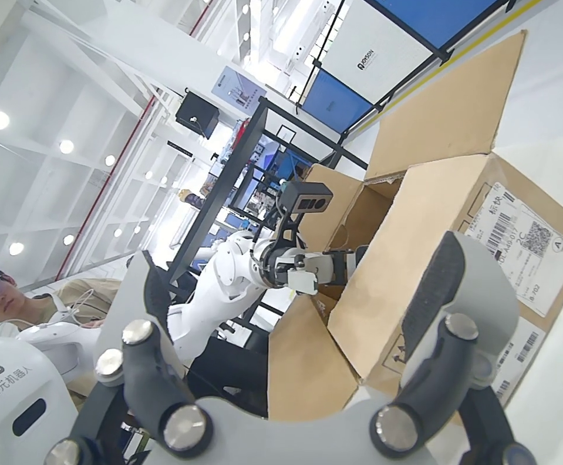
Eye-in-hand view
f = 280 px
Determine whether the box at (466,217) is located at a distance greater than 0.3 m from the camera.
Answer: nope
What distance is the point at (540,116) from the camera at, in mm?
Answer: That's 1142 mm.
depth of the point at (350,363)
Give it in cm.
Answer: Its depth is about 28.1 cm.
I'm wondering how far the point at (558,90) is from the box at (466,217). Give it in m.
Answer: I get 1.545 m.
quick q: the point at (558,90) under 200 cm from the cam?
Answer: yep
